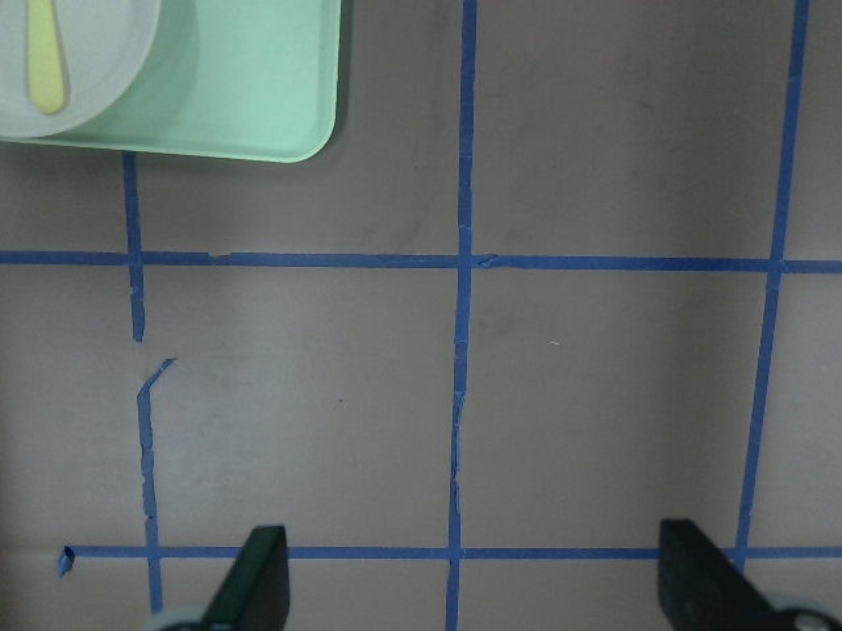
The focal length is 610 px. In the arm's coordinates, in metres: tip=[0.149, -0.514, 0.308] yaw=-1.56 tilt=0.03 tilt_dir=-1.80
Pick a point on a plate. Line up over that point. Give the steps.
Plate: pixel (107, 33)
Spot straight below the gripper: (432, 349)
Gap right in the image ≈ -0.220 m
Gap up in the image ≈ 0.230 m
Image right, in the arm's axes = (cos(yaw), sin(yaw)) = (cos(-1.56), sin(-1.56)) = (0.011, -1.000)
Image up, in the arm's axes = (-sin(yaw), cos(yaw)) = (1.000, 0.011)
Move = gap right · image right + gap up · image up = -0.220 · (0.011, -1.000) + 0.230 · (1.000, 0.011) = (0.228, 0.223) m
Goal = tip + move = (0.149, -0.514) + (0.228, 0.223) = (0.377, -0.291) m
Distance to move = √(0.228² + 0.223²) = 0.319 m
Lined up before the move (within 0.02 m)? 0.319 ≥ 0.02, so no
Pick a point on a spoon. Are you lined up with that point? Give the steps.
Spoon: pixel (48, 92)
Spot straight below the gripper: (432, 349)
Gap right in the image ≈ -0.262 m
Gap up in the image ≈ 0.191 m
Image right, in the arm's axes = (cos(yaw), sin(yaw)) = (cos(-1.56), sin(-1.56)) = (0.011, -1.000)
Image up, in the arm's axes = (-sin(yaw), cos(yaw)) = (1.000, 0.011)
Move = gap right · image right + gap up · image up = -0.262 · (0.011, -1.000) + 0.191 · (1.000, 0.011) = (0.188, 0.264) m
Goal = tip + move = (0.149, -0.514) + (0.188, 0.264) = (0.337, -0.250) m
Distance to move = √(0.188² + 0.264²) = 0.324 m
Lined up (within 0.02 m)? 0.324 ≥ 0.02, so no
